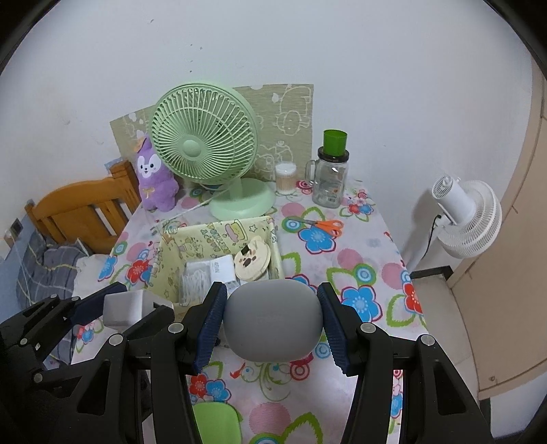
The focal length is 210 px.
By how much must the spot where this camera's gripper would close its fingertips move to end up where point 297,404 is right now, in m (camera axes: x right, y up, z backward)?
(0.035, -0.204, -0.094)

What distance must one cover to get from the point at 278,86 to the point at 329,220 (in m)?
0.357

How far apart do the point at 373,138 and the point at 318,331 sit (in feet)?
1.950

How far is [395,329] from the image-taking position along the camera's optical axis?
0.285 metres

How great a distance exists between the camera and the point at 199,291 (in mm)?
341

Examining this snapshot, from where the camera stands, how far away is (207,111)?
27.0 centimetres

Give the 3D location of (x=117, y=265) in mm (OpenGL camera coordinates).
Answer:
(-383, -78, -416)

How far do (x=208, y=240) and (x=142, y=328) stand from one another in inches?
10.90

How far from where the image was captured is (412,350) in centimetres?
6.1

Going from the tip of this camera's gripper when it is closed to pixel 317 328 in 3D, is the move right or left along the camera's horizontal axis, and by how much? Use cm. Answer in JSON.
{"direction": "right", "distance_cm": 2.2}

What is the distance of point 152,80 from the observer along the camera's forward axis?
0.374 meters

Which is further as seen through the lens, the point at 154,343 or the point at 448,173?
the point at 448,173

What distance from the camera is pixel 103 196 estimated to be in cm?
57.7

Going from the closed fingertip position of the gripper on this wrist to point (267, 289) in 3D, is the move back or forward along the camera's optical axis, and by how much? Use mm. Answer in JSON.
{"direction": "back", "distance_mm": 20}

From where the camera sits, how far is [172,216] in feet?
1.741

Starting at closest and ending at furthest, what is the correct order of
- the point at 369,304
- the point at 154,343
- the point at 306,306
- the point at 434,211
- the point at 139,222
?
the point at 154,343
the point at 306,306
the point at 369,304
the point at 139,222
the point at 434,211

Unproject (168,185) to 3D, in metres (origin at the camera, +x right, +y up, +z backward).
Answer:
(-0.283, 0.131, -0.512)

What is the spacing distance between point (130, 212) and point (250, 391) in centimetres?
74.4

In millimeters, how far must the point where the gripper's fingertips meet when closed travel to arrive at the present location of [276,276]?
157

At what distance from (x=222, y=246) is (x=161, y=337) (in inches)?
12.40

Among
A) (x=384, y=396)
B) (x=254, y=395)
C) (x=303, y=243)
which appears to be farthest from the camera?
(x=303, y=243)

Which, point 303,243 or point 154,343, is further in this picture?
point 303,243

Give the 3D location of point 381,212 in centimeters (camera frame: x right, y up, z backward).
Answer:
(41.0, 7.9, -71.4)

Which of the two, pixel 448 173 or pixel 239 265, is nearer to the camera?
pixel 239 265

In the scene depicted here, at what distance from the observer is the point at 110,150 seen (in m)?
0.498

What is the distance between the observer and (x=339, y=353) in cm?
7.2

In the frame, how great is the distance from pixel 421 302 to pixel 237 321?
134.9 cm
